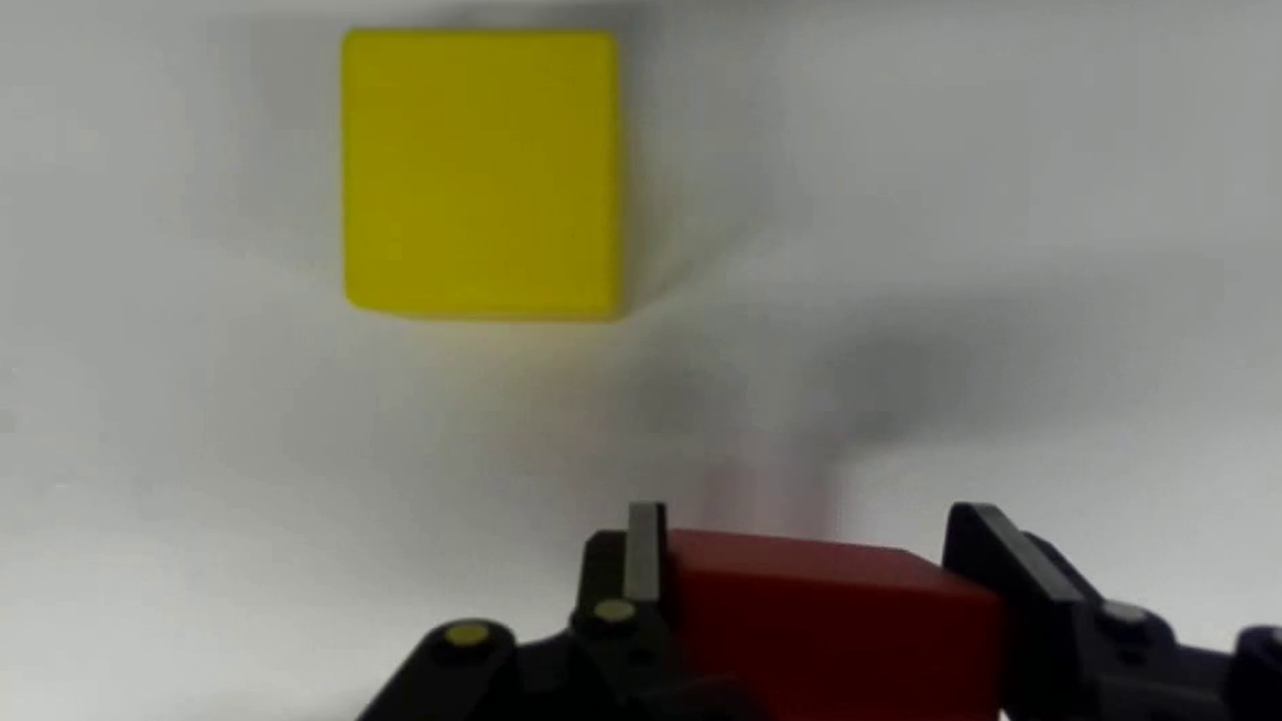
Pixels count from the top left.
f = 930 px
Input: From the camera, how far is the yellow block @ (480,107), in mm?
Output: 165 mm or so.
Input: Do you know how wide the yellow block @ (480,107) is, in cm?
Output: About 4.9 cm.
